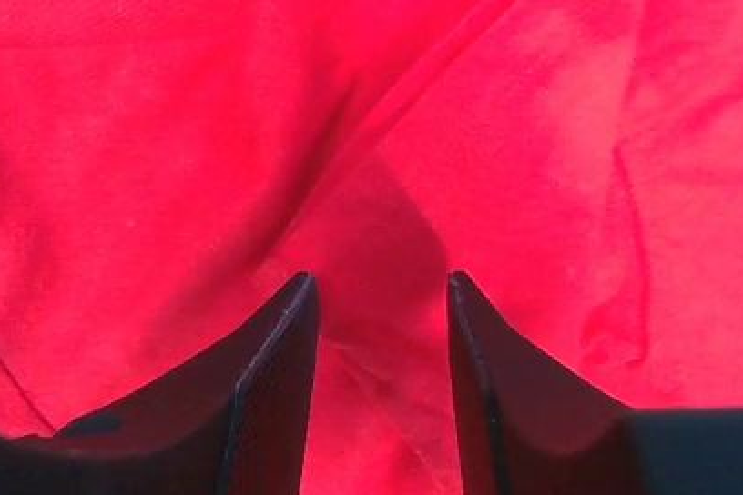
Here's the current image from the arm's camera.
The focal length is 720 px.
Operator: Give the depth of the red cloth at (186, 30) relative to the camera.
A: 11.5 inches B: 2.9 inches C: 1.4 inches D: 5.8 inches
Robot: D
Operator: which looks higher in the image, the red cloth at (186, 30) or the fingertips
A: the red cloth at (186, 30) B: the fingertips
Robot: A
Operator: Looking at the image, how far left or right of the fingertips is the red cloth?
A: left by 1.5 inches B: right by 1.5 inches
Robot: A
